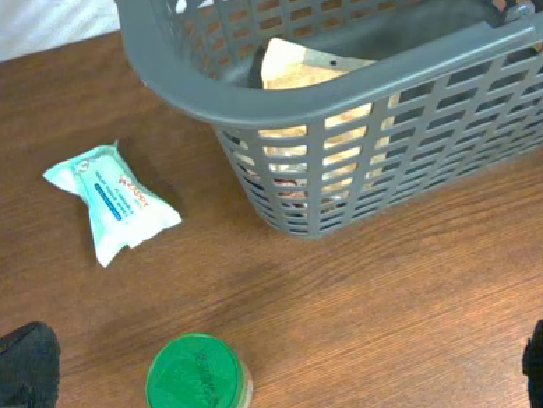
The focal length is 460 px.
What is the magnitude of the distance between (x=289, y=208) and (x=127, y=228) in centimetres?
18.6

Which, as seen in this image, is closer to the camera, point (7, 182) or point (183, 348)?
point (183, 348)

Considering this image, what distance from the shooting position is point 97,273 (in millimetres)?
463

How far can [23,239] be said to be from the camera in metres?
0.487

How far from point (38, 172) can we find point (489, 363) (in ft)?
1.645

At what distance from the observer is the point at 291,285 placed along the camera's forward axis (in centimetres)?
43.7

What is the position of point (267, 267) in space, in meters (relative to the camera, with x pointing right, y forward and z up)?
(-0.003, 0.448, -0.062)

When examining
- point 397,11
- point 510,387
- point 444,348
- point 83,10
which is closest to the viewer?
point 510,387

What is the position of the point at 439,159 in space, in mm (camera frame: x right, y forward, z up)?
(136, 357, 36)

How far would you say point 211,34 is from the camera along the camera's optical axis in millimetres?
467

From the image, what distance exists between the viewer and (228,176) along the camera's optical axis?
0.498 meters

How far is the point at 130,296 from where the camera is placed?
0.448 meters

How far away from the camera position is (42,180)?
51.8cm

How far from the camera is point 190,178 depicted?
1.647ft

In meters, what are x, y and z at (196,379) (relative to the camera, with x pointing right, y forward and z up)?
(-0.052, 0.328, -0.123)

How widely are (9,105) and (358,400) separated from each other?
52.0 centimetres

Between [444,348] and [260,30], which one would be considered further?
[260,30]

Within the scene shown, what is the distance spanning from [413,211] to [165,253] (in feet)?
0.838

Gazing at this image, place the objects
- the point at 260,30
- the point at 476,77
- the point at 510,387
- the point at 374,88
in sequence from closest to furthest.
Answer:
the point at 510,387 → the point at 374,88 → the point at 476,77 → the point at 260,30

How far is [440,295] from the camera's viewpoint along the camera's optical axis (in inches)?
16.48

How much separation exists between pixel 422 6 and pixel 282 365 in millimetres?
441

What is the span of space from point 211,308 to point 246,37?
0.945 feet

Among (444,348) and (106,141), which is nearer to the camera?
(444,348)
